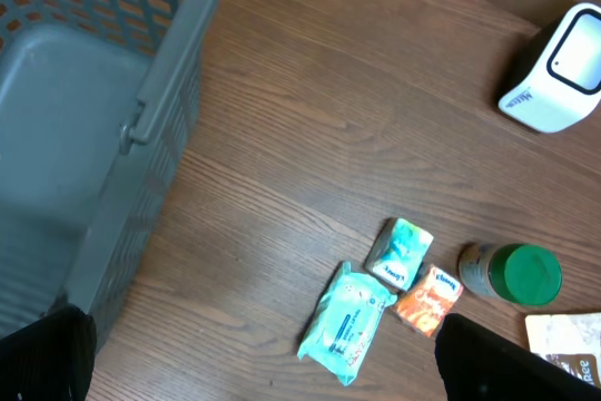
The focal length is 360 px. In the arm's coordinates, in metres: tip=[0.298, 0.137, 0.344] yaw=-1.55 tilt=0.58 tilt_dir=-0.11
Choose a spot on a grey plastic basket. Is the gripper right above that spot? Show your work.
Grey plastic basket: at (52, 89)
Going straight down, the gripper lands at: (236, 263)
Error right in the picture: about -0.222 m
Error up in the picture: about 0.201 m
Picture right, in the arm's axes = (cos(yaw), sin(yaw)) = (cos(-1.55), sin(-1.55)) = (0.021, -1.000)
Picture up, in the arm's axes = (-sin(yaw), cos(yaw)) = (1.000, 0.021)
Move = error right * picture right + error up * picture up = -0.222 * (0.021, -1.000) + 0.201 * (1.000, 0.021) = (0.196, 0.226) m
Goal = tip + move = (0.298, 0.137) + (0.196, 0.226) = (0.494, 0.363) m
Distance to move = sqrt(0.196^2 + 0.226^2) = 0.299 m
Lined up (within 0.02 m)? 0.299 >= 0.02, so no
